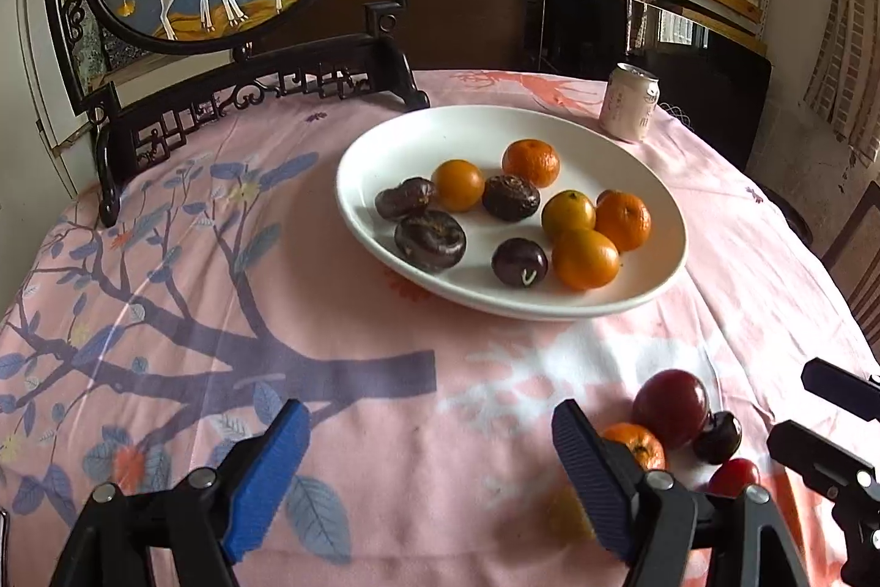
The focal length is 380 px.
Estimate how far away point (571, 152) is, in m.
0.313
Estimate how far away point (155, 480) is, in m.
0.136
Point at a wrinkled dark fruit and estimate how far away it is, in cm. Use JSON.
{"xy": [430, 239], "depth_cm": 20.4}
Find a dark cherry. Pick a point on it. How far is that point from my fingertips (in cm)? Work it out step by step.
Where the fingertips would meet: pixel (428, 400), depth: about 13.1 cm
Dark cherry: pixel (519, 261), depth: about 19.6 cm
Ahead = object depth - fingertip depth = 19.6 - 13.1 = 6.5 cm
Right of the fingertips: about 4.8 cm
Down from the fingertips: about -5.7 cm
Straight-line distance = sqrt(ahead^2 + right^2 + down^2) = sqrt(6.5^2 + 4.8^2 + (-5.7)^2) = 9.9 cm
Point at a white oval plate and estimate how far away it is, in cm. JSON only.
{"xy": [410, 144], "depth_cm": 30.1}
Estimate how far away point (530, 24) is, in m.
0.840
